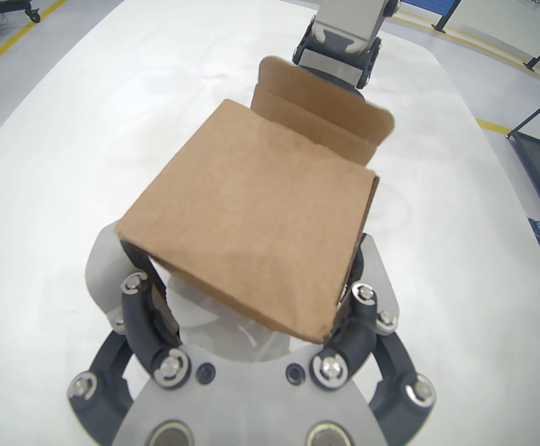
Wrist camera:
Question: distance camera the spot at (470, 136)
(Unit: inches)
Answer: I'd estimate 12 inches.

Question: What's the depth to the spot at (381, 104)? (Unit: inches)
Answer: Looks like 11 inches.

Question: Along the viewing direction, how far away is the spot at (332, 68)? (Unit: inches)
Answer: Close to 5 inches.

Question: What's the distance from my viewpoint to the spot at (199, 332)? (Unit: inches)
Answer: Around 5 inches.

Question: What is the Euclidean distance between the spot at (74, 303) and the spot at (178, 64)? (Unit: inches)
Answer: Roughly 11 inches in a straight line.

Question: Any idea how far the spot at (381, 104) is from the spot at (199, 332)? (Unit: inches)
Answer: About 14 inches, straight-line.

